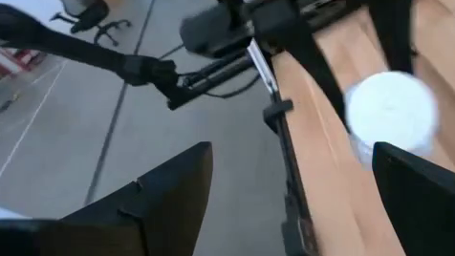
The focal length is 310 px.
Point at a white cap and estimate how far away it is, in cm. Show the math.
Position in the image: (391, 104)
Edges: (346, 106), (438, 117)
Apparent size = √((438 − 346)² + (117 − 106)²) = 93 px
Real size ≈ 4.0 cm
Distance = focal length × real size / apparent size = 310 × 4.0 / 93 = 13.3 cm
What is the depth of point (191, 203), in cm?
8.5
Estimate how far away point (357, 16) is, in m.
0.644
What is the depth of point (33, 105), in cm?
420.2
